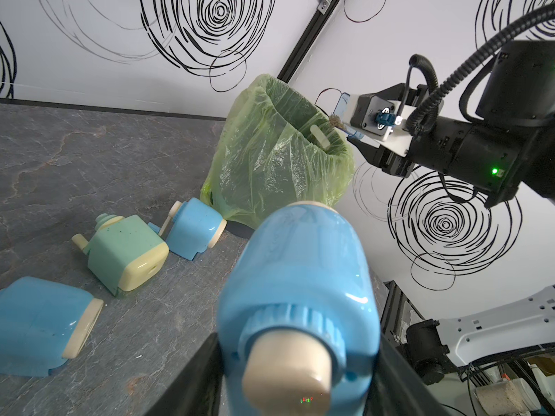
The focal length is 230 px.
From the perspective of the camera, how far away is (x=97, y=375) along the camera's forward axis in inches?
10.25

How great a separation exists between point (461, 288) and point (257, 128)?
0.734 metres

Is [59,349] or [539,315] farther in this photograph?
[539,315]

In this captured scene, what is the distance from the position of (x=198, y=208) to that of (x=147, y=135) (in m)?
0.261

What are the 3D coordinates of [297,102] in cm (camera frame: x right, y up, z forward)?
(4.2, 20.2, 47.5)

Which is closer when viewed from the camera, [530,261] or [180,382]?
[180,382]

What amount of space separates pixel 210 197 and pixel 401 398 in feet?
1.279

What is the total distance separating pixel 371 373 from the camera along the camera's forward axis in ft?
0.239

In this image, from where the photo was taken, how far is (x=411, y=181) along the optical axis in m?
0.665

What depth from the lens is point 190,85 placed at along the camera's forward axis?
2.023ft

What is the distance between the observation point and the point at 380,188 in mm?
718

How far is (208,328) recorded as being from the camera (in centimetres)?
35.1

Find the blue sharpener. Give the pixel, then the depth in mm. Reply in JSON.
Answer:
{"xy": [297, 269], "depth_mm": 71}

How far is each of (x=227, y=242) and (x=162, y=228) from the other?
126mm

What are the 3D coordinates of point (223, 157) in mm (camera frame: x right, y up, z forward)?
(-77, 68, 345)

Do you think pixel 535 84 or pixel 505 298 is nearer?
pixel 535 84

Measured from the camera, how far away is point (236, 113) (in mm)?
362

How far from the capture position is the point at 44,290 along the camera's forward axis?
21.5cm
